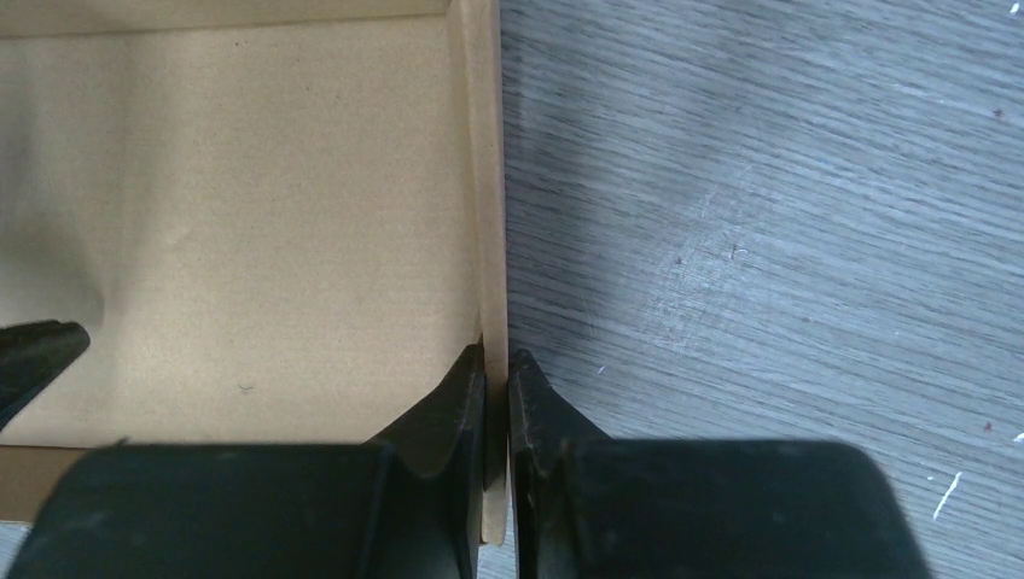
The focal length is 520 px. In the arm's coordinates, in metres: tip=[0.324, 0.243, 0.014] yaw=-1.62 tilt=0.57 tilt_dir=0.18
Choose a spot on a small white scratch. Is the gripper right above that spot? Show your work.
Small white scratch: at (954, 483)
Spot straight below the gripper: (495, 357)
Offset right in the picture ≈ 0.131 m
Offset up in the picture ≈ -0.033 m
Picture right, in the arm's axes = (cos(yaw), sin(yaw)) = (cos(-1.62), sin(-1.62)) = (-0.049, -0.999)
Picture up, in the arm's axes = (-sin(yaw), cos(yaw)) = (0.999, -0.049)
Move = offset right × picture right + offset up × picture up = 0.131 × (-0.049, -0.999) + (-0.033) × (0.999, -0.049) = (-0.039, -0.129) m
New position = tip + move = (0.324, 0.243) + (-0.039, -0.129) = (0.285, 0.114) m
Distance to move = √((-0.039)² + (-0.129)²) = 0.135 m
Lined up (within 0.02 m)? 0.135 ≥ 0.02, so no
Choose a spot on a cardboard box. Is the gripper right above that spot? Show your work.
Cardboard box: at (254, 193)
Spot straight below the gripper: (495, 357)
Offset right in the picture ≈ -0.067 m
Offset up in the picture ≈ 0.046 m
Picture right, in the arm's axes = (cos(yaw), sin(yaw)) = (cos(-1.62), sin(-1.62)) = (-0.049, -0.999)
Picture up, in the arm's axes = (-sin(yaw), cos(yaw)) = (0.999, -0.049)
Move = offset right × picture right + offset up × picture up = -0.067 × (-0.049, -0.999) + 0.046 × (0.999, -0.049) = (0.049, 0.065) m
New position = tip + move = (0.324, 0.243) + (0.049, 0.065) = (0.373, 0.308) m
Distance to move = √(0.049² + 0.065²) = 0.081 m
Lined up (within 0.02 m)? 0.081 ≥ 0.02, so no
